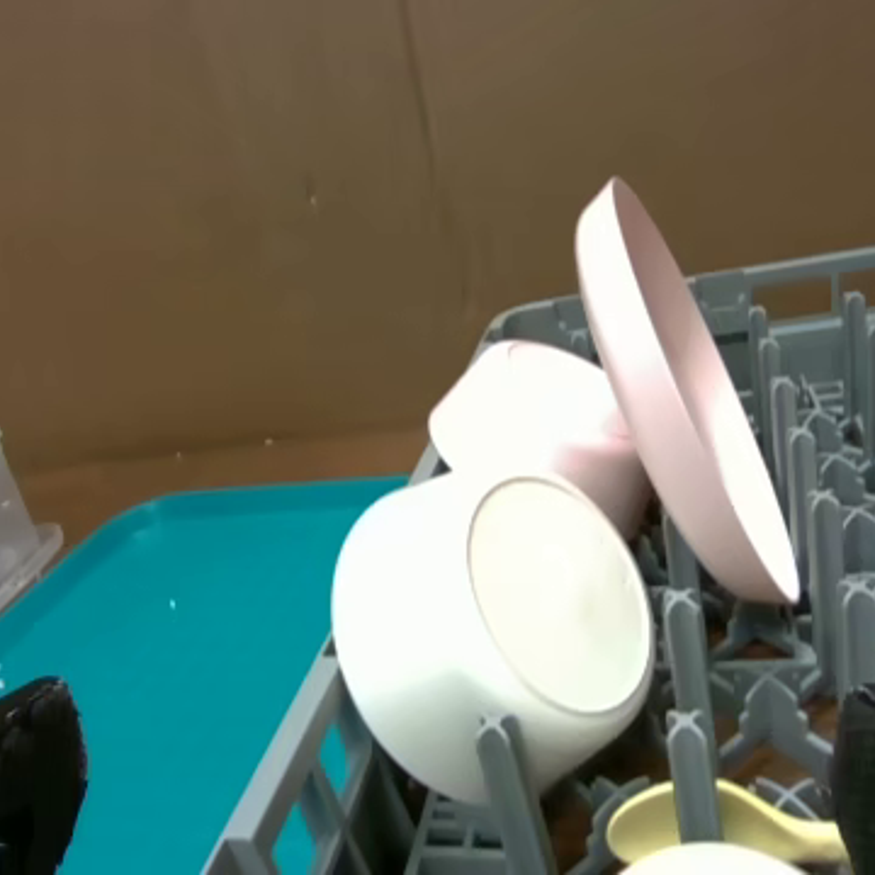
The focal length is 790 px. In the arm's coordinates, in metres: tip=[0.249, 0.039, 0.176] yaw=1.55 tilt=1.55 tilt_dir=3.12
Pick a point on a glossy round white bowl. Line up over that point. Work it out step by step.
Glossy round white bowl: pixel (499, 635)
Spot straight below the gripper: below the image
Error right in the image: about -0.005 m
Error up in the image: about 0.114 m
Image right, in the arm's axes = (cos(yaw), sin(yaw)) = (cos(1.55), sin(1.55)) = (0.021, 1.000)
Image up, in the arm's axes = (-sin(yaw), cos(yaw)) = (-1.000, 0.021)
Move = error right * image right + error up * image up = -0.005 * (0.021, 1.000) + 0.114 * (-1.000, 0.021) = (-0.114, -0.003) m
New position = tip + move = (0.249, 0.039) + (-0.114, -0.003) = (0.135, 0.036) m
Length of the move = sqrt((-0.114)^2 + (-0.003)^2) = 0.114 m
Lined up before the move (within 0.02 m)? 0.114 >= 0.02, so no
